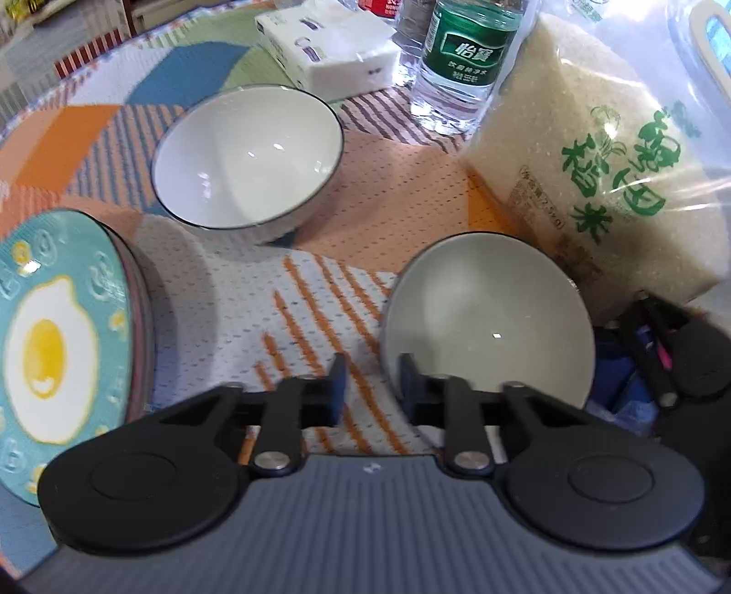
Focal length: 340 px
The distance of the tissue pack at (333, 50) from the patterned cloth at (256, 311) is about 0.22 m.
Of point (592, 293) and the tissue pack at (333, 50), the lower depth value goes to point (592, 293).
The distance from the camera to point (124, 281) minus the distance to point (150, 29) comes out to -0.17 m.
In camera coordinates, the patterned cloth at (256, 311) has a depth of 0.20 m.
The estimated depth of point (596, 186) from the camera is 0.14 m.
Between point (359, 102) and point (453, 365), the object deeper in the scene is point (359, 102).
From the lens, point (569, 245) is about 0.18 m away.
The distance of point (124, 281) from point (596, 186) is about 0.25 m.
